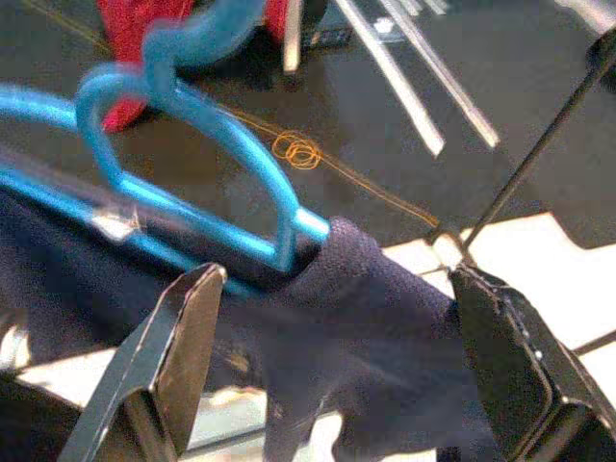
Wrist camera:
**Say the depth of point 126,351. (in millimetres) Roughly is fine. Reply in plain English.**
Somewhere near 72 mm.

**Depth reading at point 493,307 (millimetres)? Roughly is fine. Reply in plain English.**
87 mm.

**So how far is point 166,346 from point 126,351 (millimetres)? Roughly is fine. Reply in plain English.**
About 7 mm apart.

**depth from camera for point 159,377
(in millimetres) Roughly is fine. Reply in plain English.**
Somewhere near 68 mm.

